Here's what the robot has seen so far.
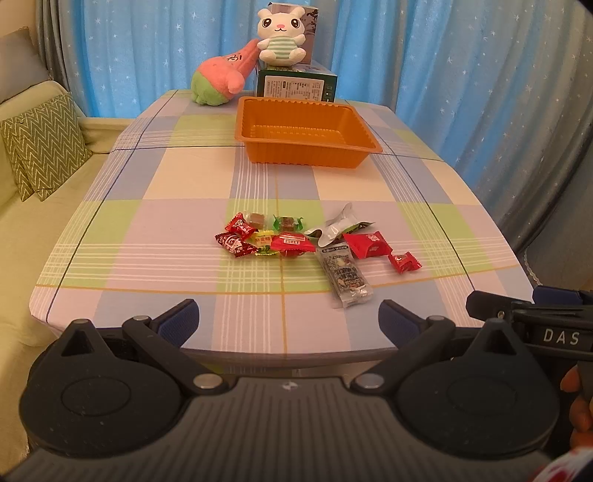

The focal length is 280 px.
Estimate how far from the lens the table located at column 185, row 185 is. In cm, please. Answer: 44.2 centimetres
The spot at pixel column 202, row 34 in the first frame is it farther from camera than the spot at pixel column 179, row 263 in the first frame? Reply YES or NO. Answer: YES
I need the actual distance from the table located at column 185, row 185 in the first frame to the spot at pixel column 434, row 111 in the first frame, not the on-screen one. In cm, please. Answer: 97.1 centimetres
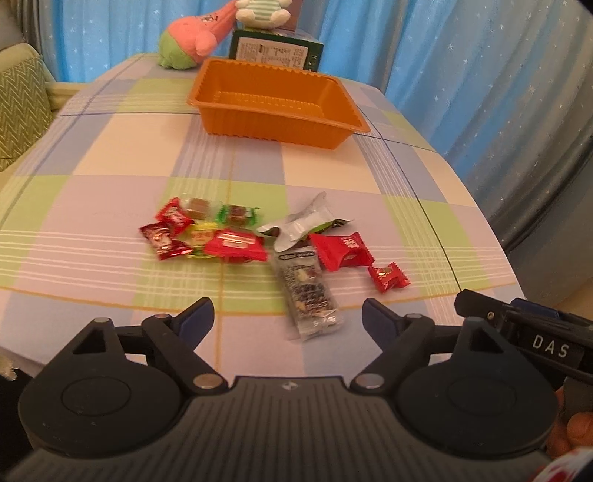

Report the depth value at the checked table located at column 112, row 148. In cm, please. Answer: 32.6 centimetres
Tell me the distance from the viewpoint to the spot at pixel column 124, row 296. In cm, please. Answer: 21.0 centimetres
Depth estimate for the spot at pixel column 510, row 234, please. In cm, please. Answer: 107.7 centimetres
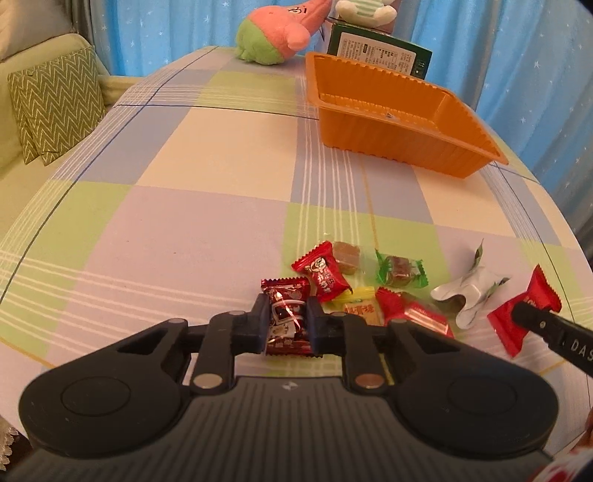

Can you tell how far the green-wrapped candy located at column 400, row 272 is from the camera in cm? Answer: 18.9 centimetres
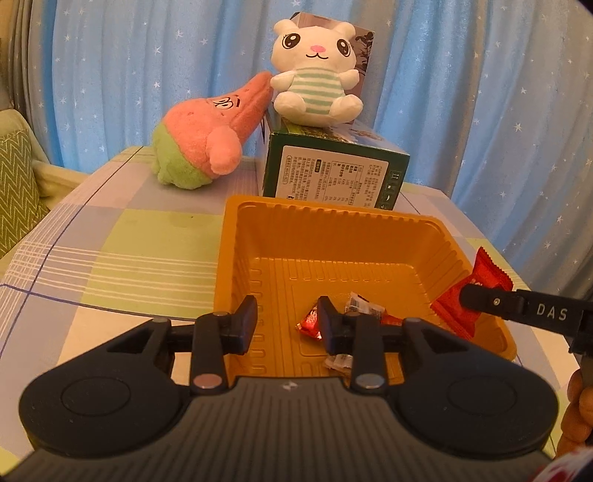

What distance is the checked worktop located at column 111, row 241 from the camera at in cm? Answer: 29.2 centimetres
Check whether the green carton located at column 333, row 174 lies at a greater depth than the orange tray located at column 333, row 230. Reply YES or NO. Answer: YES
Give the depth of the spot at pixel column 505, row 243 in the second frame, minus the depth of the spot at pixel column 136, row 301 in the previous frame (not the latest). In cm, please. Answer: 95.4 centimetres
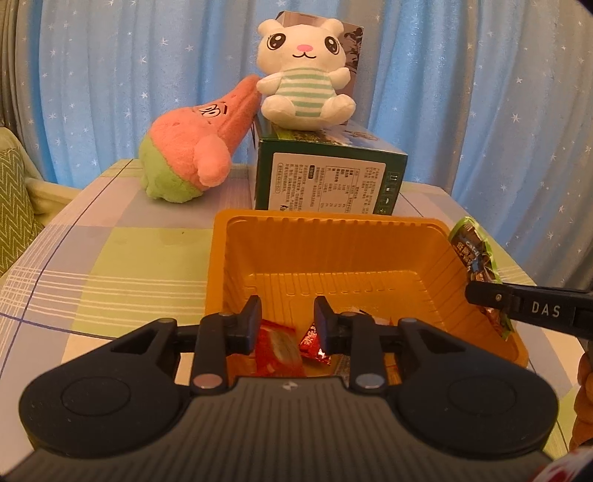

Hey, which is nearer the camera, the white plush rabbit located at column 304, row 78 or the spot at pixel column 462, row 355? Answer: the spot at pixel column 462, row 355
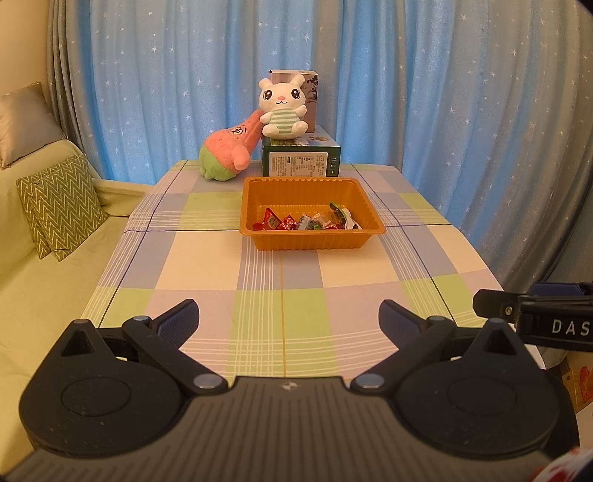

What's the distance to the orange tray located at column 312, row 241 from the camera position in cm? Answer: 52.2 centimetres
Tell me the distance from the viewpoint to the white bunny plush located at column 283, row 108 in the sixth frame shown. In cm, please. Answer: 66.2 centimetres
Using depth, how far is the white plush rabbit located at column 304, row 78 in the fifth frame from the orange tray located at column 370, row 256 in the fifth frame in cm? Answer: 23.3 centimetres
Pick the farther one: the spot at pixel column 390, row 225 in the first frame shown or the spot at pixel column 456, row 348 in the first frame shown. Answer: the spot at pixel column 390, row 225 in the first frame shown
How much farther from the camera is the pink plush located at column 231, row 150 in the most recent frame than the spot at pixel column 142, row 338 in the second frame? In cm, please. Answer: 64.5 centimetres
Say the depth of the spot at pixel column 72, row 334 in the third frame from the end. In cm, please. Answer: 18.5 centimetres
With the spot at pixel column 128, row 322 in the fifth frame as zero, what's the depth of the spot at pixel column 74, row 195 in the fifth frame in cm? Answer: 48.0 centimetres
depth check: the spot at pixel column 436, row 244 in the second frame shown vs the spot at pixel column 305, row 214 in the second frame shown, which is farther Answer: the spot at pixel column 436, row 244 in the second frame shown
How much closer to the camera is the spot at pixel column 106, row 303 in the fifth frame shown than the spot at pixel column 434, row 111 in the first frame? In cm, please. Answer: 67.1 centimetres
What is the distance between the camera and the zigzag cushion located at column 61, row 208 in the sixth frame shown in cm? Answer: 90.8 centimetres
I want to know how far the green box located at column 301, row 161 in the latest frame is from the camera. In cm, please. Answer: 70.1 centimetres
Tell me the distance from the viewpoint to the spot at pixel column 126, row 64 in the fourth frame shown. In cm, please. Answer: 63.0 centimetres
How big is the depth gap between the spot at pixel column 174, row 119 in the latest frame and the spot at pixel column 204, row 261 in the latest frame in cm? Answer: 56.2 centimetres
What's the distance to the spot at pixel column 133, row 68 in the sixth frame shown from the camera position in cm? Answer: 95.0 centimetres
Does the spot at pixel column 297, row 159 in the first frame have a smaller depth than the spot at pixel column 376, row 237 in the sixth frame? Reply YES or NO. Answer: YES
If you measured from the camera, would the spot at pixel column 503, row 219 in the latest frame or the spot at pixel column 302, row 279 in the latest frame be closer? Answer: the spot at pixel column 302, row 279 in the latest frame
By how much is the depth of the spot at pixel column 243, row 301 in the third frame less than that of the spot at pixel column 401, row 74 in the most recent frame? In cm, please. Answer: 57.9 centimetres
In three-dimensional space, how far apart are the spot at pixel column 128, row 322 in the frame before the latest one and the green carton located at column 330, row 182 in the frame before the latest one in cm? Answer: 28.6 centimetres
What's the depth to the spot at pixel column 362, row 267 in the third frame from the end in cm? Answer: 33.4 centimetres
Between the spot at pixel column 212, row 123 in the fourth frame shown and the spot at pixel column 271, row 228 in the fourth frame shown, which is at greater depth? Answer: the spot at pixel column 212, row 123 in the fourth frame shown
